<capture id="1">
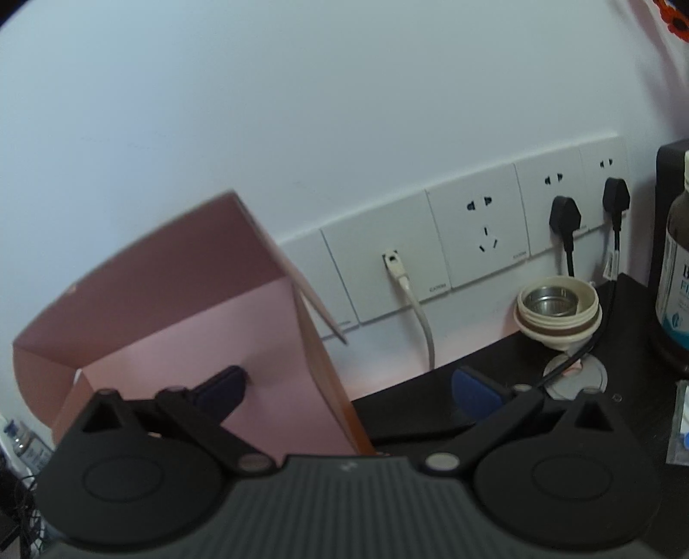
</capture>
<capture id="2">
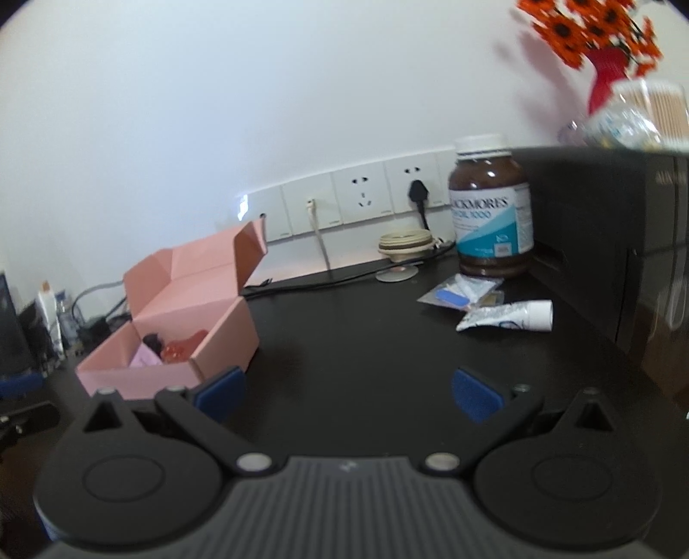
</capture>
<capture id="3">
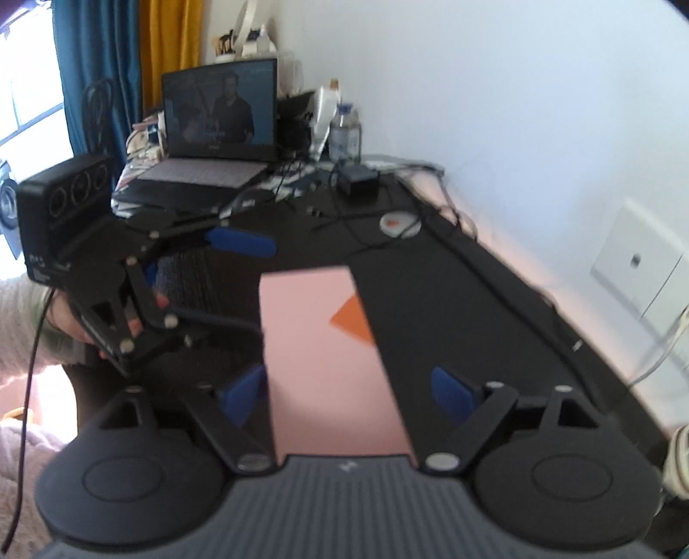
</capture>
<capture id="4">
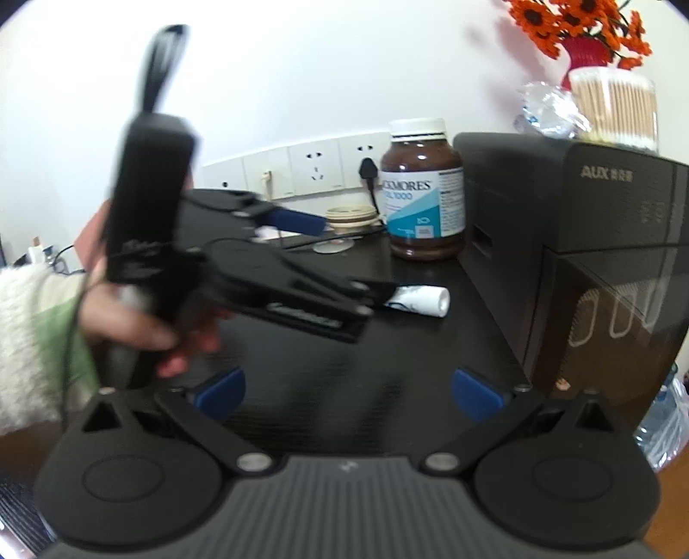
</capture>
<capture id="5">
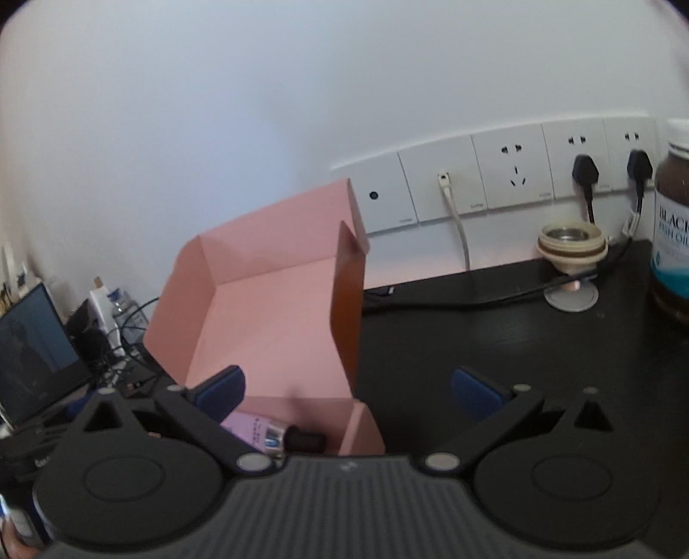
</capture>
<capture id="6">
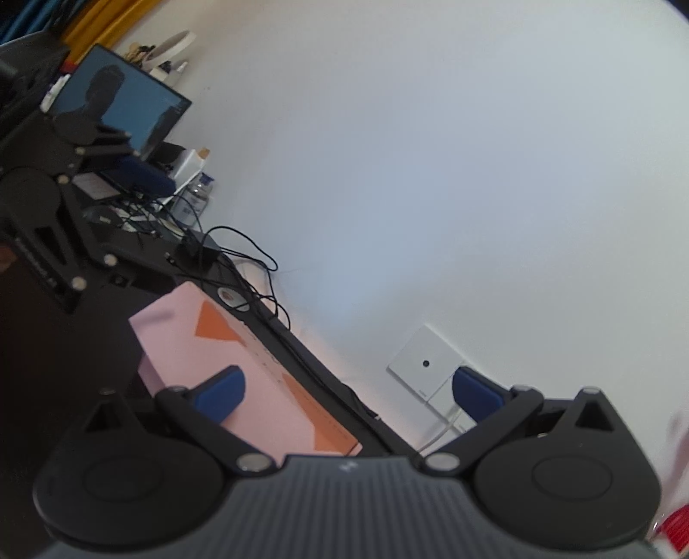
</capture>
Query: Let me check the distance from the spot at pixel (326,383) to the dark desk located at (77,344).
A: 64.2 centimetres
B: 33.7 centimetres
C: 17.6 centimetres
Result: B
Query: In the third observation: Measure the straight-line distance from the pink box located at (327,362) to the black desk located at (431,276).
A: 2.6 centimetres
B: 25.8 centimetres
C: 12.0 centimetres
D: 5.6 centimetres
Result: B
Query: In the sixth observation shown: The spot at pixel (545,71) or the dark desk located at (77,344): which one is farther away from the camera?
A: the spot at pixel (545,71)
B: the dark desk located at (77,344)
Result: A
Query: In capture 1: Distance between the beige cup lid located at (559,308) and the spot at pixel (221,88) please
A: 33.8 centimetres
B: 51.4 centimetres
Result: A
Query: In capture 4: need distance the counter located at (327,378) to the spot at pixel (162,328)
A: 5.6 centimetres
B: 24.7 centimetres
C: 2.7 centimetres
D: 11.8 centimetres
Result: D
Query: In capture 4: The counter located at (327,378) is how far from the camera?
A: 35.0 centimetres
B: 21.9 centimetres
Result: B
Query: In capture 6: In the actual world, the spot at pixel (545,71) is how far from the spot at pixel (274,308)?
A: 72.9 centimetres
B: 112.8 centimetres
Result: A
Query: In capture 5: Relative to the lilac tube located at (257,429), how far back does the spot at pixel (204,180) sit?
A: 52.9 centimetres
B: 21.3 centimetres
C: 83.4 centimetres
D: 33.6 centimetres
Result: B
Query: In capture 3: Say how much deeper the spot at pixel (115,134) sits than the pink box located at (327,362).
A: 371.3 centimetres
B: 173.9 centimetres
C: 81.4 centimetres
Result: C
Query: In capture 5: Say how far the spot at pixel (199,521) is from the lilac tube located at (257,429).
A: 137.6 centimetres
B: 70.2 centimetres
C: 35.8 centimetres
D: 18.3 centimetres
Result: D
